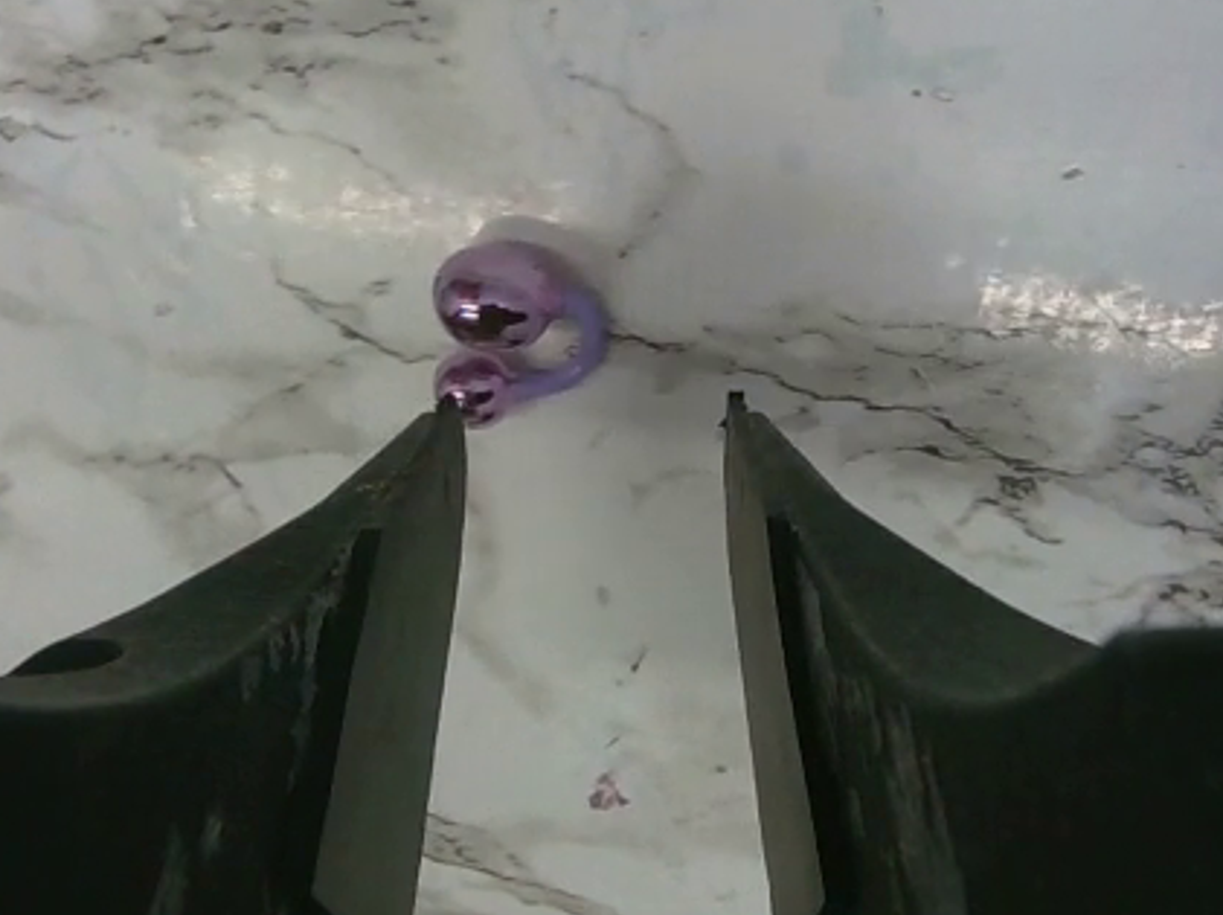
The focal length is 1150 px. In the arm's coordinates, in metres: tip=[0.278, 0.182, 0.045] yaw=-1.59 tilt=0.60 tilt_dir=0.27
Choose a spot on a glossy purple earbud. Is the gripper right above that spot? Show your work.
Glossy purple earbud: pixel (504, 291)
Going straight down, the gripper lands at: (638, 357)
Error right in the picture: about -0.018 m
Error up in the picture: about 0.013 m
Picture right, in the arm's axes = (cos(yaw), sin(yaw)) = (cos(-1.59), sin(-1.59)) = (-0.019, -1.000)
Picture up, in the arm's axes = (-sin(yaw), cos(yaw)) = (1.000, -0.019)
Move = error right * picture right + error up * picture up = -0.018 * (-0.019, -1.000) + 0.013 * (1.000, -0.019) = (0.013, 0.018) m
Target = tip + move = (0.278, 0.182) + (0.013, 0.018) = (0.291, 0.200) m
Distance to move = sqrt(0.013^2 + 0.018^2) = 0.022 m
Lined up (within 0.02 m)? 0.022 >= 0.02, so no
